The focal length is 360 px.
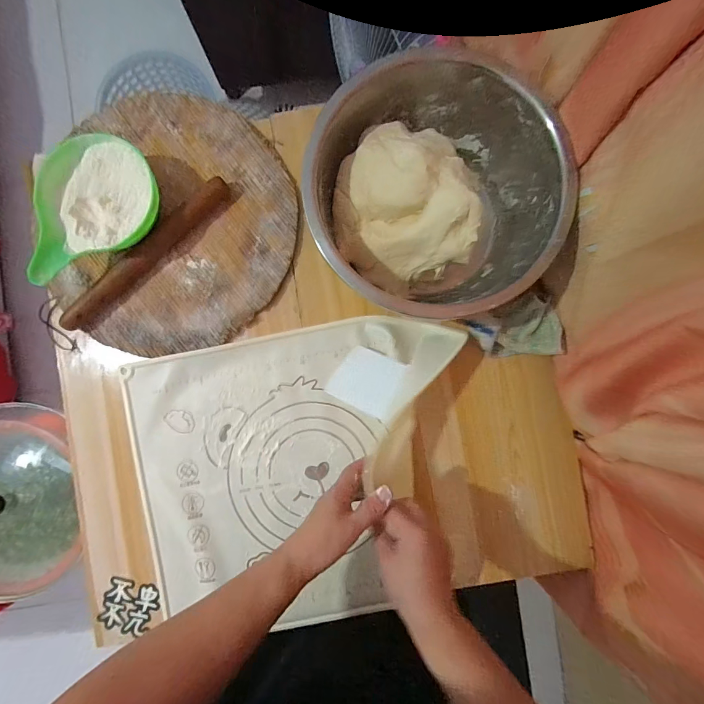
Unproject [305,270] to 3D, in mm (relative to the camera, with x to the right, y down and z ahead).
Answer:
(-65, -116, 504)

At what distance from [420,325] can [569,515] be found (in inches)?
13.48

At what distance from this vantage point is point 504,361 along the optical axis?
503 millimetres

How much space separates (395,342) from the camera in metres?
0.486

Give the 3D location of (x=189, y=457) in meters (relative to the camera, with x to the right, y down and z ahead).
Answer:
(-0.228, 0.148, 0.500)

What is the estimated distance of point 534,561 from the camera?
0.495 m

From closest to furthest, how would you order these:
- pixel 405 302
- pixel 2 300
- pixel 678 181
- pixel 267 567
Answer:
pixel 678 181
pixel 267 567
pixel 405 302
pixel 2 300

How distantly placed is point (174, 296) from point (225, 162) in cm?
20.3

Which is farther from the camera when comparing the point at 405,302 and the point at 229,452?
the point at 229,452

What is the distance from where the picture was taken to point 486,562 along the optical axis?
0.494 meters

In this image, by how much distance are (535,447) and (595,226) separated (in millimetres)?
292

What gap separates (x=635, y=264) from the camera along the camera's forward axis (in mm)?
329

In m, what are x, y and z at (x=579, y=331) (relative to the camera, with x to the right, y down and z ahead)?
(0.276, -0.024, 0.432)

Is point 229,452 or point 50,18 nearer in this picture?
point 229,452

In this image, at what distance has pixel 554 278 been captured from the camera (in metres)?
0.456

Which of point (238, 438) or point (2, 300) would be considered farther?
point (2, 300)

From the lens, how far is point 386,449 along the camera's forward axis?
413mm

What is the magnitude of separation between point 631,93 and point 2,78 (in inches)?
61.54

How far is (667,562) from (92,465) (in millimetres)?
713

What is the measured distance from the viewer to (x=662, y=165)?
263mm

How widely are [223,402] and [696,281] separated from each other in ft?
1.733

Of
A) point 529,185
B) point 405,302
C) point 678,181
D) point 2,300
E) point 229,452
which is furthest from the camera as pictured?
point 2,300

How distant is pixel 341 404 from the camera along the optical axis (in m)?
0.499
